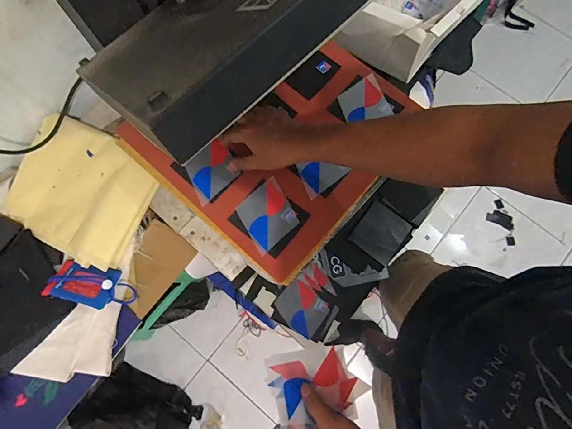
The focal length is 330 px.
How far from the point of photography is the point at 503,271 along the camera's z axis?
4.192ft

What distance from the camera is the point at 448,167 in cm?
36.2

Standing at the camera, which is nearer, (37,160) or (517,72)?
(37,160)

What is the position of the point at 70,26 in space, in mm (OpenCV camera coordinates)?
(-391, -340, 573)

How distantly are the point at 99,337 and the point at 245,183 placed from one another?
389mm

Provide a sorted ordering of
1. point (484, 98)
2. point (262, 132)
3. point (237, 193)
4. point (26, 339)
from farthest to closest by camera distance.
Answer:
point (484, 98) → point (26, 339) → point (237, 193) → point (262, 132)

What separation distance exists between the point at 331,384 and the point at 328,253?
0.256 m

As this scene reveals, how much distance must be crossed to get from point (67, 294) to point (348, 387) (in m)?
0.499

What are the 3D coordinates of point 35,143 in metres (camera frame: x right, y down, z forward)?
(-0.506, -0.142, 0.631)

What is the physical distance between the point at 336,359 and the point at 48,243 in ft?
1.928

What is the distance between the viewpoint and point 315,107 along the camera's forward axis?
570mm

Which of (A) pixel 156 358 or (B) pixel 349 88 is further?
(A) pixel 156 358

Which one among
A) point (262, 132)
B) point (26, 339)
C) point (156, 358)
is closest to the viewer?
point (262, 132)

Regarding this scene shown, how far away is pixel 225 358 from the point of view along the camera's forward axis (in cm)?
117.6

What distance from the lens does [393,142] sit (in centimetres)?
38.3

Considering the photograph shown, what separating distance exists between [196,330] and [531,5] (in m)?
1.935

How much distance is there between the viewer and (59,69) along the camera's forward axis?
61.2 cm

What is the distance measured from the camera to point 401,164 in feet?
1.273

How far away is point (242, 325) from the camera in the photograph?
119.0cm

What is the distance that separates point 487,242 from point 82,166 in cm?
134.1

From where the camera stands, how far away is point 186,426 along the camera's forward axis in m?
1.077

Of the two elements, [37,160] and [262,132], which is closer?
[262,132]

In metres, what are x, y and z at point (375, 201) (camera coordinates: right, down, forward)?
(0.180, -0.026, 0.678)
